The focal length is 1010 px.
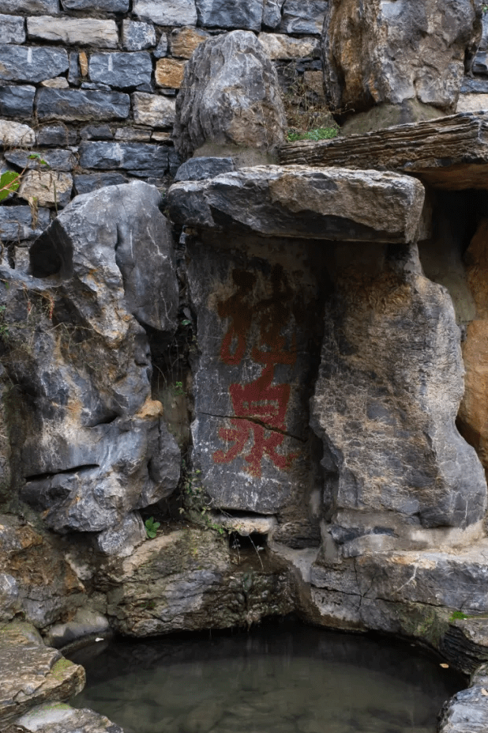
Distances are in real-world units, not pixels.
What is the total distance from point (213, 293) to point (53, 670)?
6.67ft

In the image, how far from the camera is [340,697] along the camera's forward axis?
4.01 meters

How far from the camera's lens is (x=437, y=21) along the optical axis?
489 cm

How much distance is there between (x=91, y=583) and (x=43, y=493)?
0.49m

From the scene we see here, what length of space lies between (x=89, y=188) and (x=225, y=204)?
300 cm

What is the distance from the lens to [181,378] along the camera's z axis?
5.10 metres

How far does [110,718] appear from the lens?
3874 millimetres

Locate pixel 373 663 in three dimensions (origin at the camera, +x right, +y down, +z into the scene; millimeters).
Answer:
(564, 1289, 4336)

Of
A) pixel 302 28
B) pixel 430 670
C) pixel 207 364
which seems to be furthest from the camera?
pixel 302 28

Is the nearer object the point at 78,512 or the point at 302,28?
the point at 78,512

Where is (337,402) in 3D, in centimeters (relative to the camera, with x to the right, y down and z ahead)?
(45, 17, 482)

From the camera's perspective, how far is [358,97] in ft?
16.2

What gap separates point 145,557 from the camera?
15.3ft

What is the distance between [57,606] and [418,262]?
2.27m

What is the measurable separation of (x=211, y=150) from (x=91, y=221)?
84cm

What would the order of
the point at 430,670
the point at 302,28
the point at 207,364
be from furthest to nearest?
the point at 302,28, the point at 207,364, the point at 430,670

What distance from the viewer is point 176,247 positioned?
5.08 metres

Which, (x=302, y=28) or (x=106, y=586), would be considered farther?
(x=302, y=28)

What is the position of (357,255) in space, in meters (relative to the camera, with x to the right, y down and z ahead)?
(0.53, -0.52, 4.76)

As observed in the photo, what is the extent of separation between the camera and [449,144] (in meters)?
4.17

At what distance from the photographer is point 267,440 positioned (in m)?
5.08

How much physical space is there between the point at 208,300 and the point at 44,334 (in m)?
0.86
